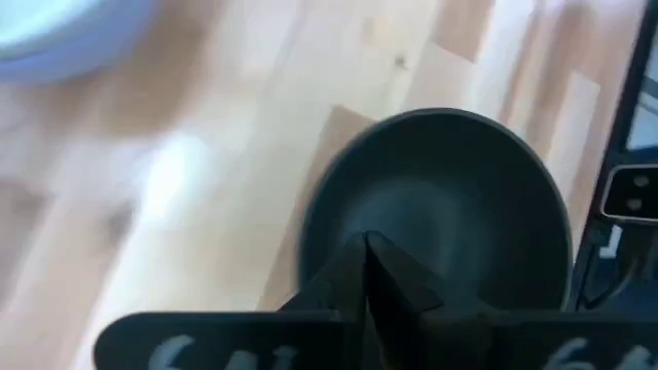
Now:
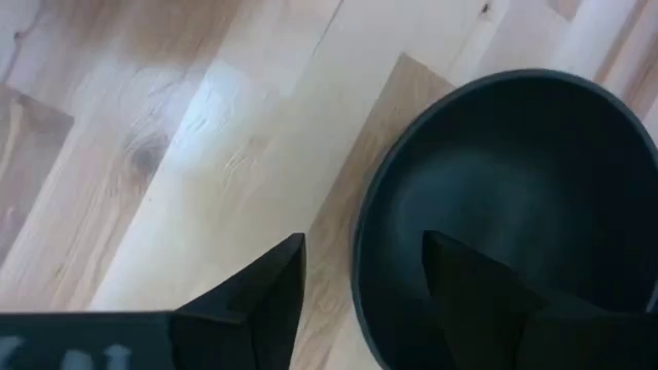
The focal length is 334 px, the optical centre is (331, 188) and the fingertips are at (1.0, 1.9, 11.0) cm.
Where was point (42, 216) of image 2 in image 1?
[32, 280]
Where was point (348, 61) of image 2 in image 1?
[288, 117]
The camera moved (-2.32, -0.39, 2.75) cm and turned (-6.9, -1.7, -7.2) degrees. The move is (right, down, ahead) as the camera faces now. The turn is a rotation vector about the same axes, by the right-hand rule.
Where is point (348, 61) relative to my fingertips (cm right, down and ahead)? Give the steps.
Same point in image 1: (288, 117)
Lens distortion: small
Without the rotation = (288, 117) rotated by (6.9, 1.7, 7.2) degrees = (309, 70)
Parallax in x = 309 − 348 = -39 px
Pixels from centre = 309 − 331 = -22 px
Depth = (focal length × move right − pixels from centre × move ahead) ÷ parallax = (334 × (-2.32) − (-22) × 2.75) ÷ (-39) = (-774.88 − (-60.5)) ÷ (-39) = -714.38 ÷ (-39) = 18.3 cm
Right of the camera = (x − centre x) × depth ÷ focal length = (348 − 331) × 18.3 ÷ 334 = 0.9 cm
Down from the camera = (y − centre y) × depth ÷ focal length = (61 − 188) × 18.3 ÷ 334 = -7.0 cm
Offset = (right, down, depth) − fingertips = (0.9, -7.0, 18.3) − (1.0, 1.9, 11.0) = (-0.1, -8.9, 7.3) cm
Between the fingers? no
